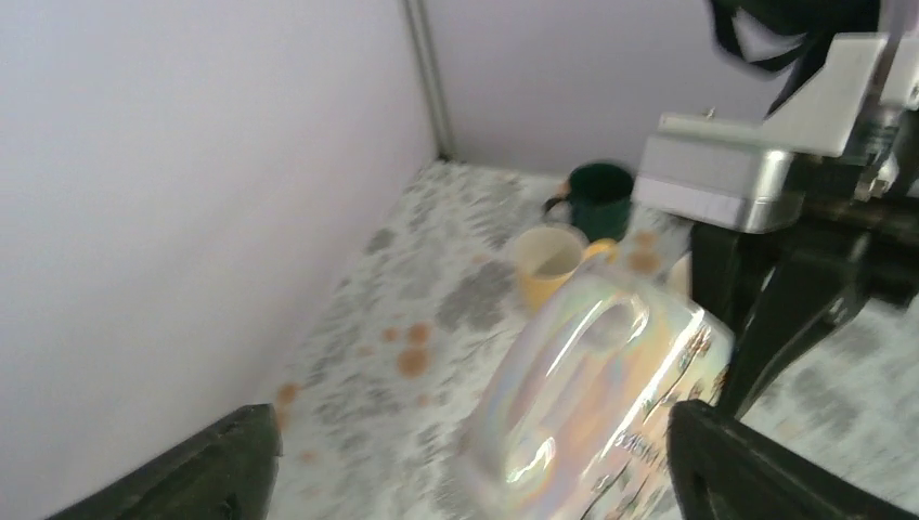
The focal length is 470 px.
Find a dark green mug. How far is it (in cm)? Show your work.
Location: (602, 181)
Edge pixels: (568, 181), (628, 217)
Apparent span = sqrt((628 - 568)^2 + (217 - 181)^2) = 70 px
Actual span: about 9.1 cm
Distance from the camera = focal length * actual span / apparent span = 470 * 9.1 / 70 = 61.1 cm
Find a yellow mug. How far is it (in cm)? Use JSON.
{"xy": [553, 248], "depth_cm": 55.4}
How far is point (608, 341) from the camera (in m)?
0.187
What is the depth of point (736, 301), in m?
0.196
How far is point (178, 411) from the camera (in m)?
0.473
